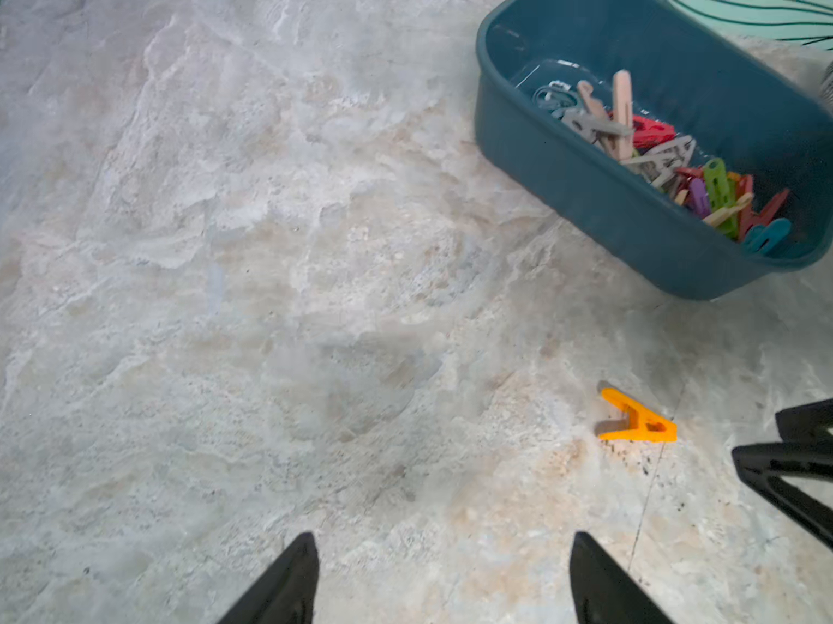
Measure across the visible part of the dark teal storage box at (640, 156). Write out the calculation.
Real size ≈ 17.0 cm
Edges: (587, 233), (722, 38)
Size in the image = √((722 - 587)² + (233 - 38)²) = 237 px
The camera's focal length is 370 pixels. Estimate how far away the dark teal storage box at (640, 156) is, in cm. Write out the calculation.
Depth = focal length × real size / size in the image = 370 × 17.0 / 237 = 26.5 cm
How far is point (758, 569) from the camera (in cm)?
20.4
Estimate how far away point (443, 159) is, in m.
0.28
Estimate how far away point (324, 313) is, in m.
0.22
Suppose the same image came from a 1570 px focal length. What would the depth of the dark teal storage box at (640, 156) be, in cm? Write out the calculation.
Depth = focal length × real size / size in the image = 1570 × 17.0 / 237 = 112.6 cm
